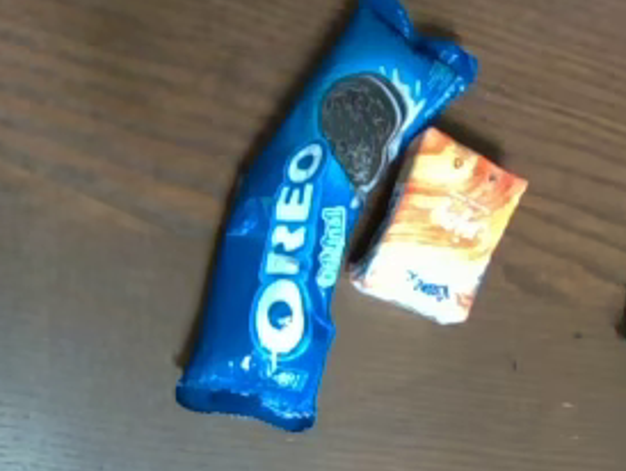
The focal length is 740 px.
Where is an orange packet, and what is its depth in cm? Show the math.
Location: (455, 195)
Opposite edges: (404, 304), (477, 154)
Size in pixels = sqrt((477 - 404)^2 + (304 - 154)^2) = 167 px
Actual size ≈ 7.1 cm
Distance from the camera = focal length * actual size / size in pixels = 740 * 7.1 / 167 = 31.5 cm
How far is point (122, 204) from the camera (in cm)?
30.8
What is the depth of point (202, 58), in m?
0.312
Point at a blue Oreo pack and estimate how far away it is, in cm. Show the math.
Location: (391, 78)
Opposite edges: (225, 412), (408, 21)
Size in pixels = sqrt((408 - 225)^2 + (412 - 21)^2) = 432 px
Actual size ≈ 18.4 cm
Distance from the camera = focal length * actual size / size in pixels = 740 * 18.4 / 432 = 31.5 cm
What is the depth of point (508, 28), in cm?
35.0
